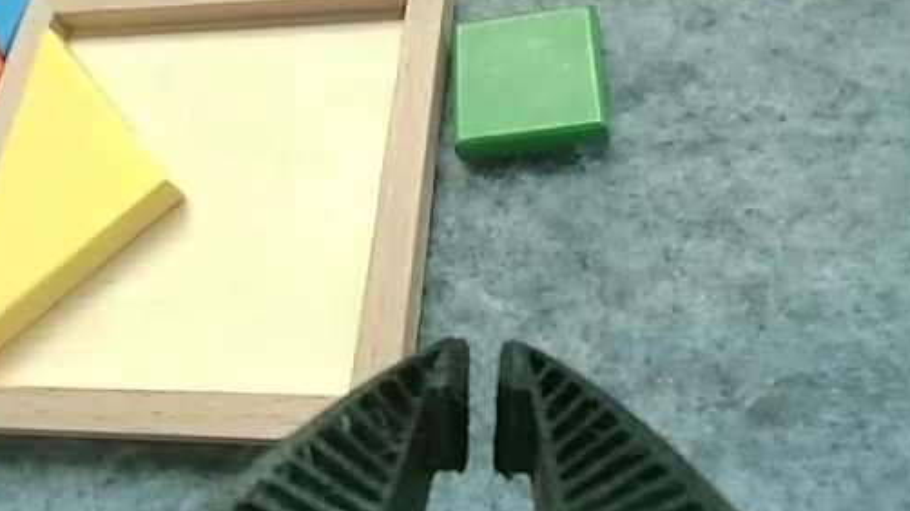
Operator: Using depth, how far is the green square at (528, 71) from the yellow triangle at (77, 185)? [inches] No need to be exact.
Robot: 4 inches
Operator: Could you estimate how far the yellow triangle is from the camera? [inches] No need to be exact.
Robot: 8 inches
Operator: Width of the green square greater than 1.9 inches? Answer yes or no.
Robot: no
